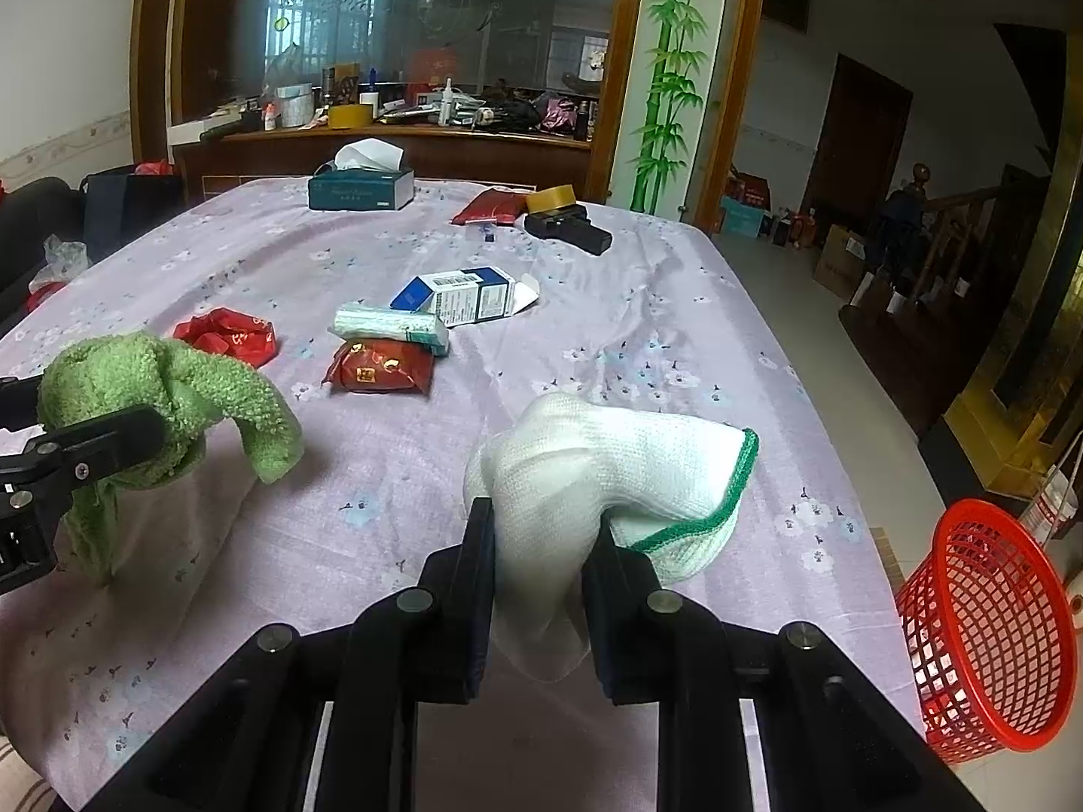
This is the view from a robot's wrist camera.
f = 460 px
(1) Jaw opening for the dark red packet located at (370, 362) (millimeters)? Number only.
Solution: 34
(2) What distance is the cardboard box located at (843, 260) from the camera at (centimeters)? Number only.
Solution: 275.1
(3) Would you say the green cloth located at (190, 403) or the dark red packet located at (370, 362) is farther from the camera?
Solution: dark red packet
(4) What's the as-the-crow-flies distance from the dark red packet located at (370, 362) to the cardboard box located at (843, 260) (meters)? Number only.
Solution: 3.575
